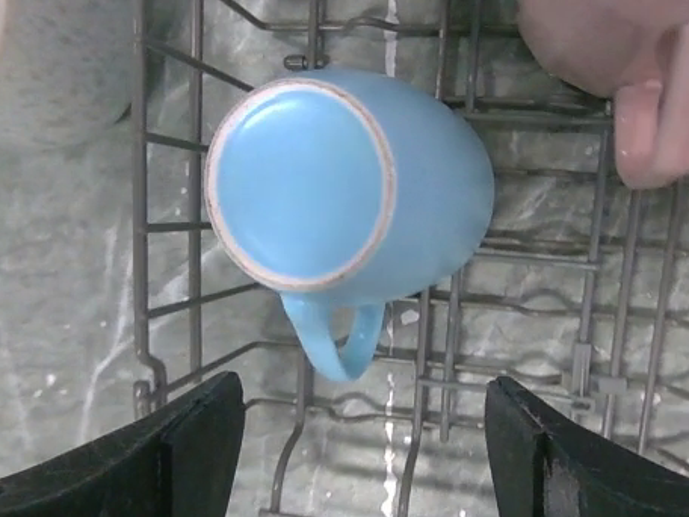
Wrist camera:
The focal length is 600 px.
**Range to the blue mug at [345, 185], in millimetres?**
I'd say 157 mm.

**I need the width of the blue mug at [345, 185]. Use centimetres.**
Probably around 8.1 cm.

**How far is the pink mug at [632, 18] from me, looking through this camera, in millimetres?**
It's about 160 mm away.

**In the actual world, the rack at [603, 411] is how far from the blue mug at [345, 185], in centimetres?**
Best guess: 17.1 cm.

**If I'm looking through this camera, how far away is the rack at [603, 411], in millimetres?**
The camera is 264 mm from the rack at [603, 411].

